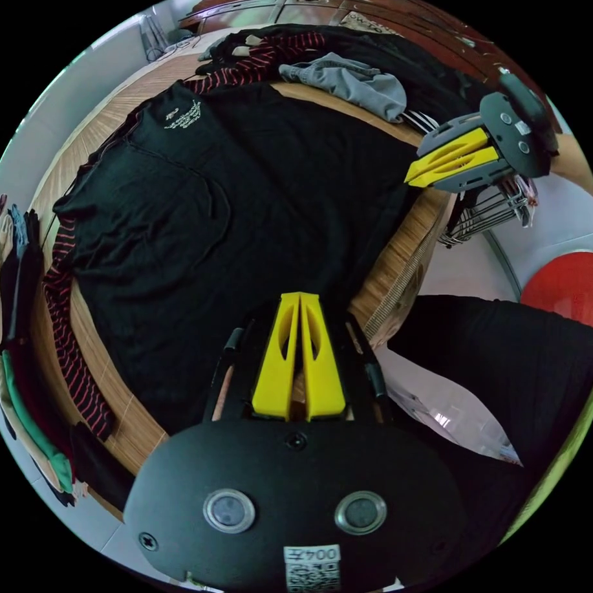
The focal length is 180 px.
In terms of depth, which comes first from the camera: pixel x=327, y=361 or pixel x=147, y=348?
Pixel x=327, y=361

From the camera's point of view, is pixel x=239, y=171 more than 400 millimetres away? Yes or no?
No

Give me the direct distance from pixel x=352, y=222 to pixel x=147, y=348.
275 millimetres

